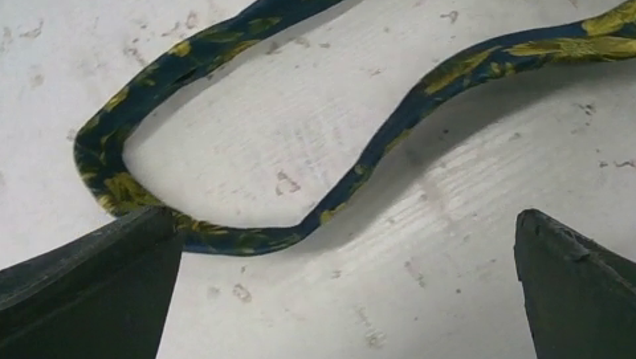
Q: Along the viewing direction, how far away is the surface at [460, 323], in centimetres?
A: The depth is 25.9 cm.
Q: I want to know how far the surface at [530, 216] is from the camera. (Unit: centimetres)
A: About 13.7 cm from the camera.
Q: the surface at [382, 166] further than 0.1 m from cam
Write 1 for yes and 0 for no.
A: 1
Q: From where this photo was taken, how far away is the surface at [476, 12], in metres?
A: Its depth is about 0.268 m.
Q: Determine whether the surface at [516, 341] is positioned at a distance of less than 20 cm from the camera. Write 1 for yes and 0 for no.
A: 0
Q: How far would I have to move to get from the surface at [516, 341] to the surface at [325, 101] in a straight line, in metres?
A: I'd say 0.146 m.
